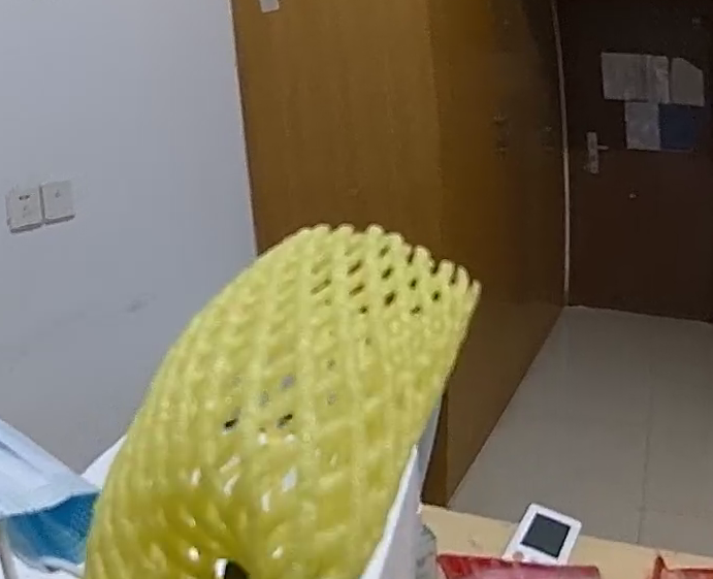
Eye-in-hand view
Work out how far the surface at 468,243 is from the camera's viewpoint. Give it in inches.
~73.0 inches
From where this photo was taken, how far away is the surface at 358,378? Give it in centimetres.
~10.6 centimetres
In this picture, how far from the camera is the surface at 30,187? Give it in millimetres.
~1168 millimetres
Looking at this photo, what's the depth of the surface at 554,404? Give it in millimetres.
~2523 millimetres
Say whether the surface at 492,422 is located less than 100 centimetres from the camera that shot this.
no
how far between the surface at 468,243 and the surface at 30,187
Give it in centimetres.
~120.4 centimetres
